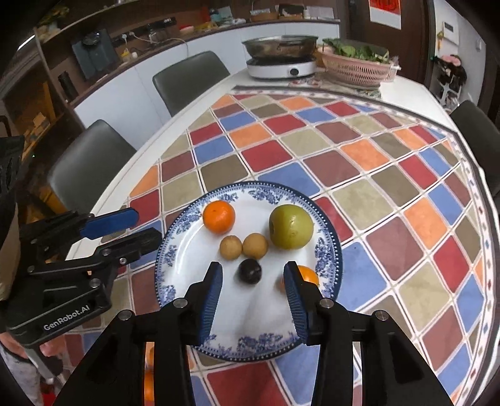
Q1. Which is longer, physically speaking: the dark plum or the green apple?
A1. the green apple

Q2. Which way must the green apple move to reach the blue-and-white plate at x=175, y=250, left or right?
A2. left

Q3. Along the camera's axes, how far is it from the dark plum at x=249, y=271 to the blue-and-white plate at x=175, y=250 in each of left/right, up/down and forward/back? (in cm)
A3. left by 9.6 centimeters, up by 1.0 centimeters, forward by 4.5 centimeters

